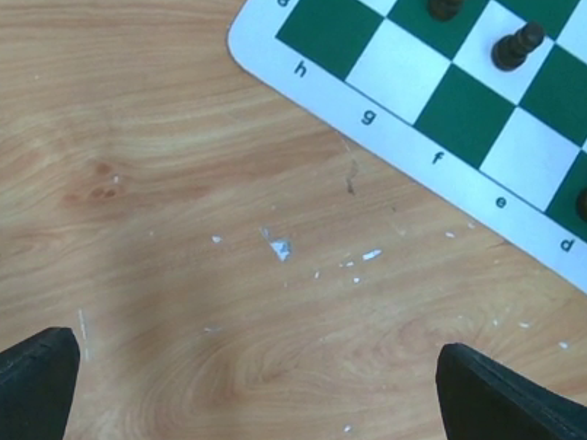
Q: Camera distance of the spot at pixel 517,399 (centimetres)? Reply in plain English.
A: Maybe 10.5 cm.
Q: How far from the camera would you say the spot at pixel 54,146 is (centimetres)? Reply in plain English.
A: Roughly 27.5 cm from the viewpoint.
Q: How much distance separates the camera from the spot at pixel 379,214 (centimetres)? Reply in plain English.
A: I'd say 29.3 cm.
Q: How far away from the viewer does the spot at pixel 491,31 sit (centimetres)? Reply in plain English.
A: Estimated at 31.1 cm.
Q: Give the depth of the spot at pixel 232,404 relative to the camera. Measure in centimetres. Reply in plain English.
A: 27.3 cm.
